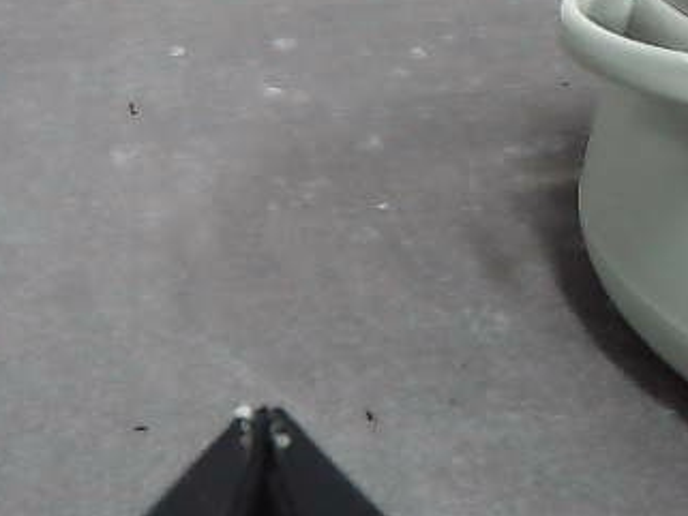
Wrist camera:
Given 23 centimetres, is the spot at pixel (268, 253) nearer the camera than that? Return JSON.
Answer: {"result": false}
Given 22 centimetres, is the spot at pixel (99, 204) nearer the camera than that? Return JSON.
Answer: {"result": false}
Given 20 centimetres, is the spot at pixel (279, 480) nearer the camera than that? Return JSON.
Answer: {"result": true}
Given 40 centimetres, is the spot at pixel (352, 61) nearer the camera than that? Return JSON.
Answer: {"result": false}
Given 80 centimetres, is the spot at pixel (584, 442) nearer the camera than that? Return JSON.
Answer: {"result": true}
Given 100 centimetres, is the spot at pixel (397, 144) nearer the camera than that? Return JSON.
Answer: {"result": true}
